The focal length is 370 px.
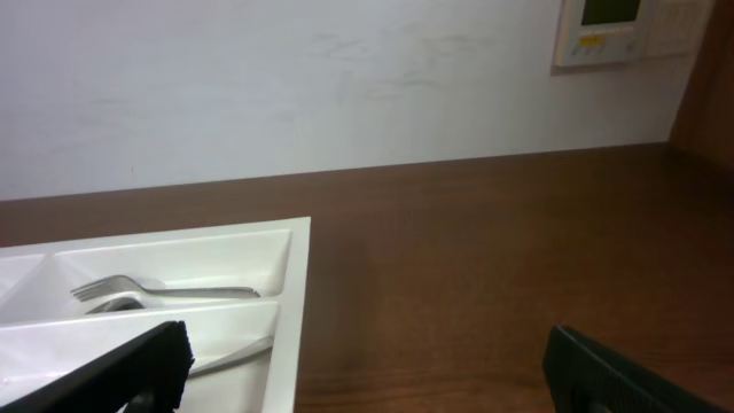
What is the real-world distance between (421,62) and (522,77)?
166 millimetres

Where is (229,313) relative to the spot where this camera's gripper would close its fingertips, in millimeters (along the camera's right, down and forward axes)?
(-108, 53, 206)

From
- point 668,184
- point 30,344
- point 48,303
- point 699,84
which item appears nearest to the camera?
point 30,344

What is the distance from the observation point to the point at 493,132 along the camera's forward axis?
0.632 metres

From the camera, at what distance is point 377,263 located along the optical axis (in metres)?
0.410

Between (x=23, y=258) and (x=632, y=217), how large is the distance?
0.681 meters

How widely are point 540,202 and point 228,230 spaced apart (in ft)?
1.303

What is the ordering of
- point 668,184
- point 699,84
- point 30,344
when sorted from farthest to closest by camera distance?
point 699,84, point 668,184, point 30,344

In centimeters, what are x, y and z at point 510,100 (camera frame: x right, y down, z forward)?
(24.1, -17.1, 60.7)

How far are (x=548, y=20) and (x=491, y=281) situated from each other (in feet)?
1.386

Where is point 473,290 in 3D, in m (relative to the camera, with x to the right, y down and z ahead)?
(0.106, 0.083, 0.361)

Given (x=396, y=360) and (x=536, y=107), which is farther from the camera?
(x=536, y=107)

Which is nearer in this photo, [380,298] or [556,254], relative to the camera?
[380,298]

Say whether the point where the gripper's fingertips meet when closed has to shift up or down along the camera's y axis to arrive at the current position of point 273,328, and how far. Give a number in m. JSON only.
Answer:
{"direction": "down", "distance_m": 0.066}

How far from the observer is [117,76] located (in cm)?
54.4

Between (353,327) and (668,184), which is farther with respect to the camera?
(668,184)

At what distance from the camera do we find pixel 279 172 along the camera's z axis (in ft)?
2.097

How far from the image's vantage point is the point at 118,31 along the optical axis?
0.518m

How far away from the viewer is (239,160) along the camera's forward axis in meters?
0.623

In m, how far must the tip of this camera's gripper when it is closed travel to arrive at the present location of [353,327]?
0.248

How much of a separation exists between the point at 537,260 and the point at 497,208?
11.8cm

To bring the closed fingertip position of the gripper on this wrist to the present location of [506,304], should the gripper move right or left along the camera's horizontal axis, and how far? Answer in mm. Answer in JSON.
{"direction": "right", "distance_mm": 132}

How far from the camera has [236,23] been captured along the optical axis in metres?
0.525

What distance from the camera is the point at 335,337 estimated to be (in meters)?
0.322

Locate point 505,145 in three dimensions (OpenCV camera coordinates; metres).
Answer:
(0.245, -0.104, 0.644)

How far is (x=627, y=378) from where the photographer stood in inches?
2.59

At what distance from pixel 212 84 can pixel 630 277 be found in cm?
58.6
